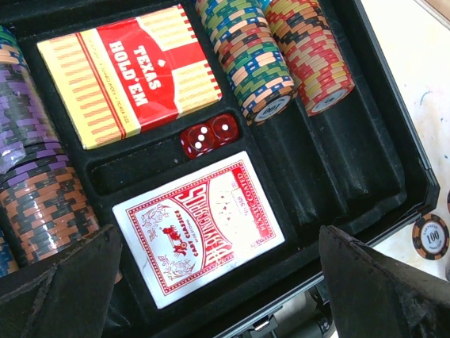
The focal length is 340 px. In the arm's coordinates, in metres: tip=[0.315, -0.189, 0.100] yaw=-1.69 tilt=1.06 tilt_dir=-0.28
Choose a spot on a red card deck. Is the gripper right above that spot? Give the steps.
Red card deck: at (198, 226)
Spot straight below the gripper: (190, 238)
Error right in the image: about 0.004 m
Error up in the image: about 0.007 m
Image right, in the arm's axes = (cos(yaw), sin(yaw)) = (cos(-1.69), sin(-1.69)) = (-0.119, -0.993)
Image up, in the arm's axes = (-sin(yaw), cos(yaw)) = (0.993, -0.119)
Move = error right * image right + error up * image up = 0.004 * (-0.119, -0.993) + 0.007 * (0.993, -0.119) = (0.006, -0.005) m
New position = tip + move = (0.315, -0.189) + (0.006, -0.005) = (0.321, -0.194) m
Length of the move = sqrt(0.006^2 + (-0.005)^2) = 0.008 m
Lined up (within 0.02 m)? 0.008 < 0.02, so yes
